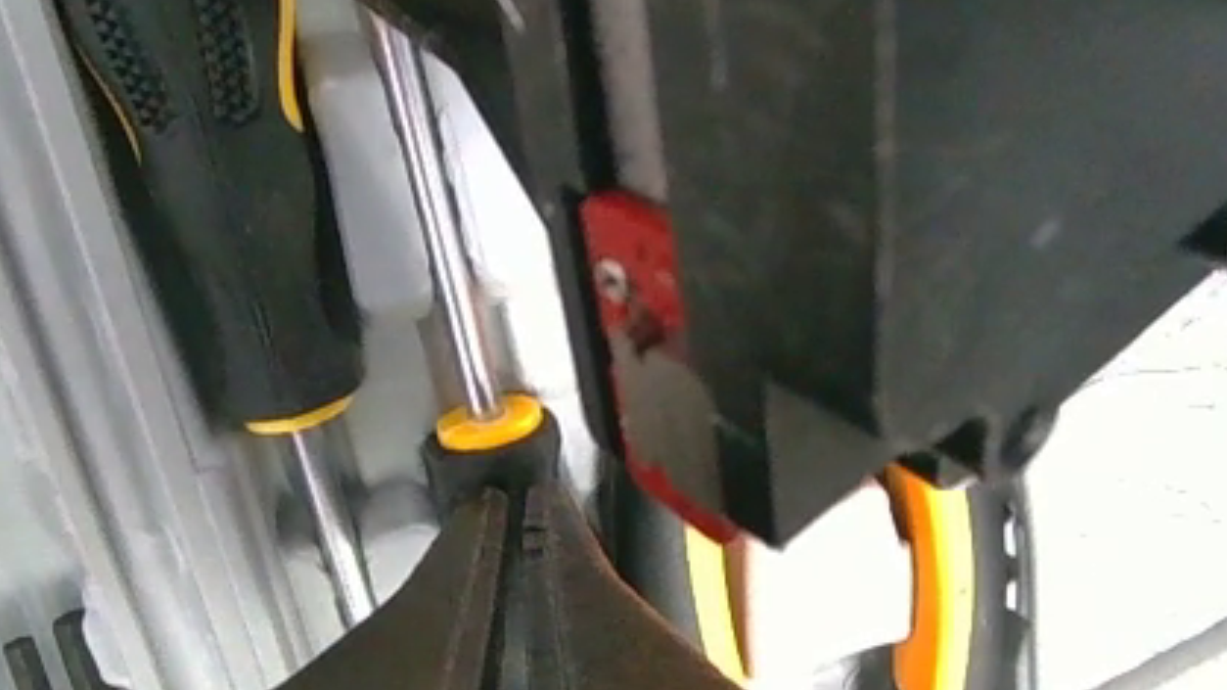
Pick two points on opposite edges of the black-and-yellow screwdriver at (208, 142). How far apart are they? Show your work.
Real size ≈ 2.2 cm
Endpoints: (118, 171), (306, 112)
Size in pixels = √((306 − 118)² + (171 − 112)²) = 197 px
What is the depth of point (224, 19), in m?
0.12
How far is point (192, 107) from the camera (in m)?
0.12
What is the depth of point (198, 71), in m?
0.12
